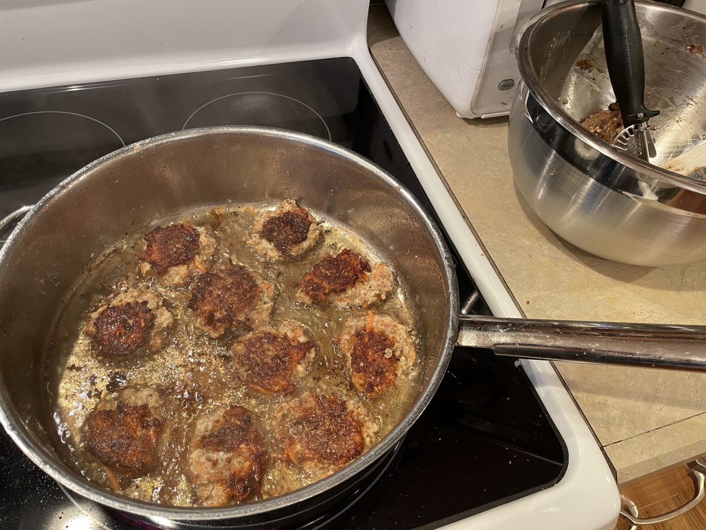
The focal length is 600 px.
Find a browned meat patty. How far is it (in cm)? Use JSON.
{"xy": [323, 431], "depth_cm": 39.7}
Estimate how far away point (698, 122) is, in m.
0.510
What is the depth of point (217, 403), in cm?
42.6
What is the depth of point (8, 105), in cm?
54.6
